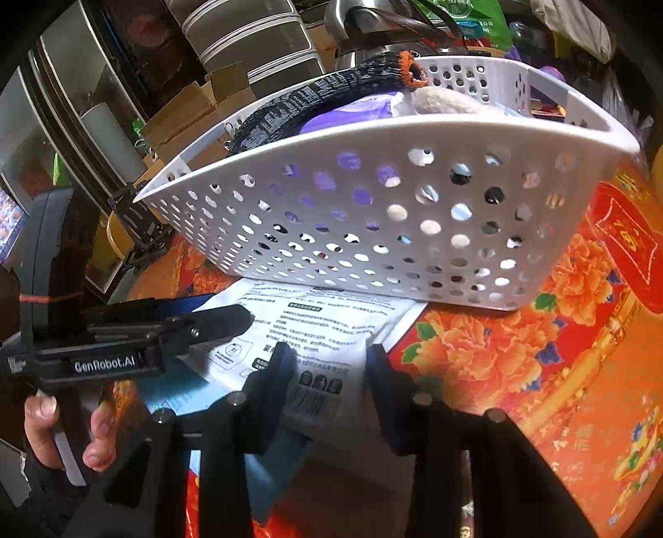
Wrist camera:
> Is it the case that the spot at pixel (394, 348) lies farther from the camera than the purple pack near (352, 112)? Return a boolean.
True
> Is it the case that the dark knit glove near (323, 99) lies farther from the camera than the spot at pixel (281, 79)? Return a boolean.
False
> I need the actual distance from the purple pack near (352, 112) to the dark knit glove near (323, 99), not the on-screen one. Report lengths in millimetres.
22
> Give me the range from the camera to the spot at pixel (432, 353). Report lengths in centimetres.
13.9
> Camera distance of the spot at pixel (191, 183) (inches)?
4.2
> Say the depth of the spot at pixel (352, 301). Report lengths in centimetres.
15.3
